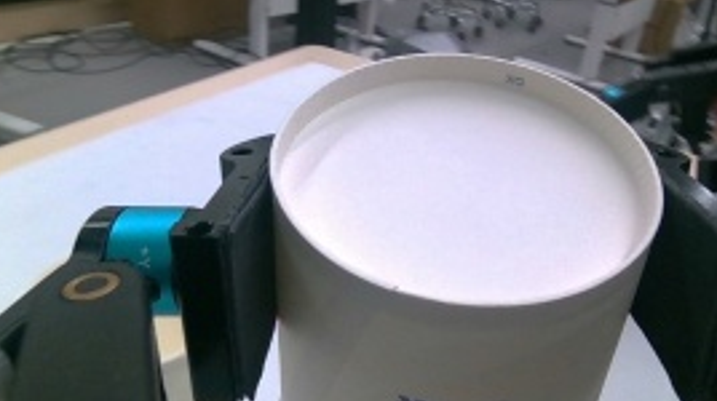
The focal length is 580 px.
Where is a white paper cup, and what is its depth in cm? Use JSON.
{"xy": [464, 177], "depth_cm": 8.5}
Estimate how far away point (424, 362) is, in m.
0.07
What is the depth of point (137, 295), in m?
0.07
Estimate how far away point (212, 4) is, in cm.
253.3
